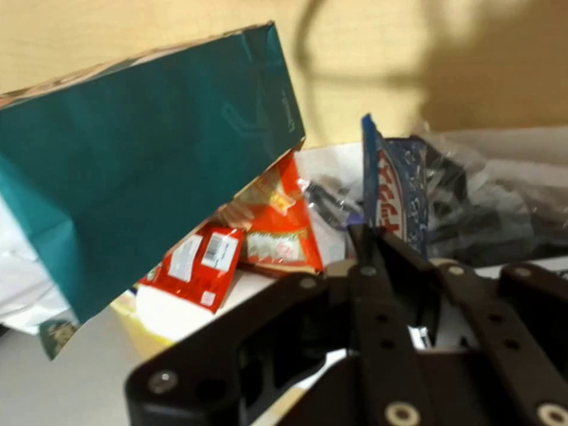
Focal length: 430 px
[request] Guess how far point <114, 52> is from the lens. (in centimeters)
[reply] 48.3
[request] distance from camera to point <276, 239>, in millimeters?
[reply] 497
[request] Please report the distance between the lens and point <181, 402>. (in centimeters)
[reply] 8.2
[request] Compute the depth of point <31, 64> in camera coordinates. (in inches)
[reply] 21.9
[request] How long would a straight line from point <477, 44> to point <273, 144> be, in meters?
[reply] 0.175
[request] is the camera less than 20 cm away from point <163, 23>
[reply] no
